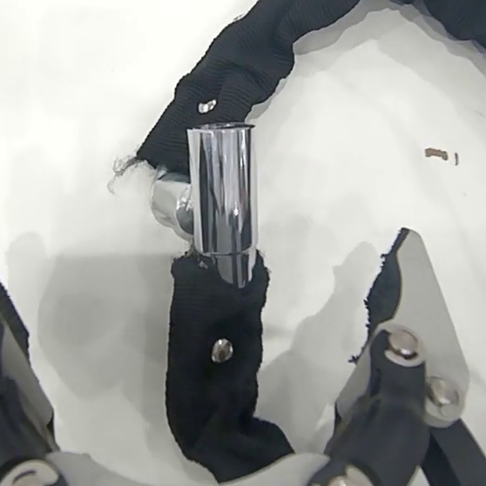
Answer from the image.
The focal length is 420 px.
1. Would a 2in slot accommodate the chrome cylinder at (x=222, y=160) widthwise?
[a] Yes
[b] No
a
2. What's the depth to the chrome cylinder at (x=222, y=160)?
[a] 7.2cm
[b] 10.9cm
b
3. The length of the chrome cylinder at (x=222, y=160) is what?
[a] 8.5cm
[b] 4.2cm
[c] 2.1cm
b
